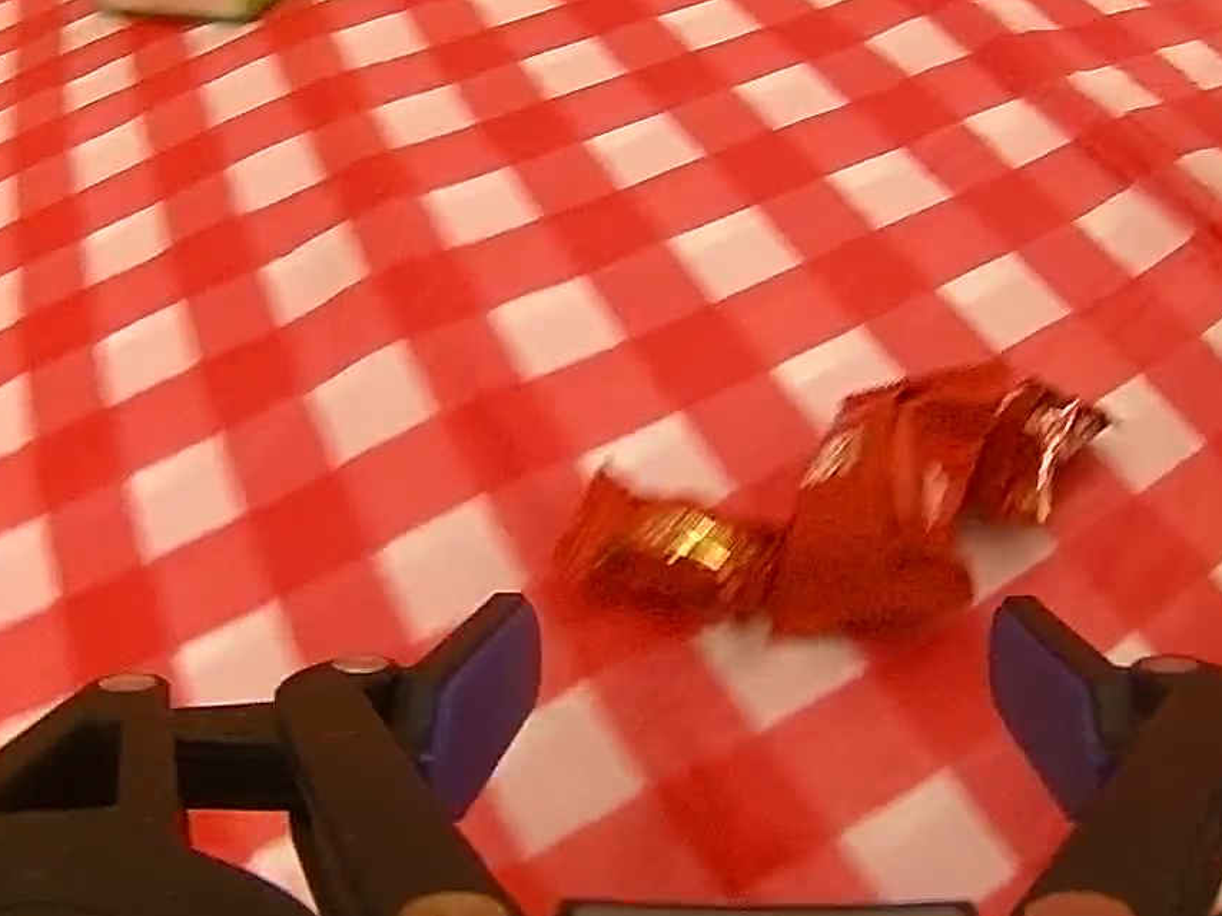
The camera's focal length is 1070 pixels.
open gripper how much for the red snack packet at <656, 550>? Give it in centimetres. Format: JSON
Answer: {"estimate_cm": 2.3}
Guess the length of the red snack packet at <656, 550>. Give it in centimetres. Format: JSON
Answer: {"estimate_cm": 4.5}
